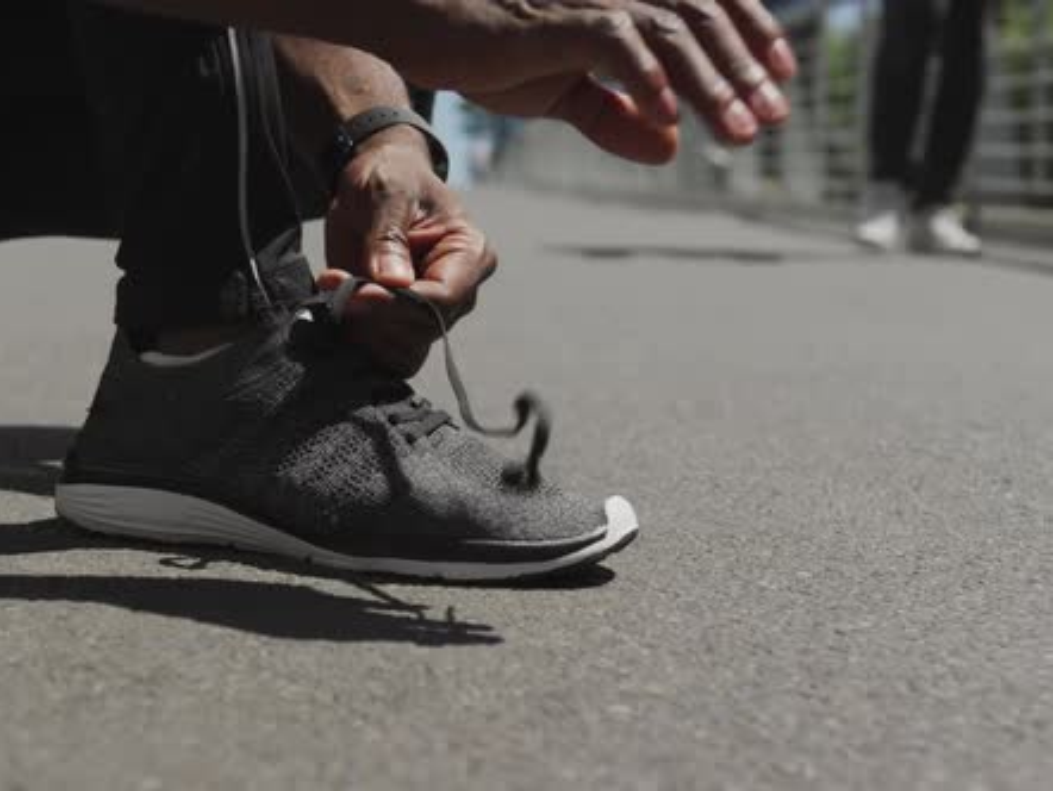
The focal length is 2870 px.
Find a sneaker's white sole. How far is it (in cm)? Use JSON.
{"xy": [272, 542], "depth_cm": 148.7}
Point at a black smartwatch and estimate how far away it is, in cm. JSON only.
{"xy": [368, 129], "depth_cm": 149.0}
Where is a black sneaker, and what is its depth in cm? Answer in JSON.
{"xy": [320, 465], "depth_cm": 146.2}
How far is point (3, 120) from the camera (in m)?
1.829
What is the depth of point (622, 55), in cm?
123.6
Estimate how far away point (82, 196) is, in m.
1.815
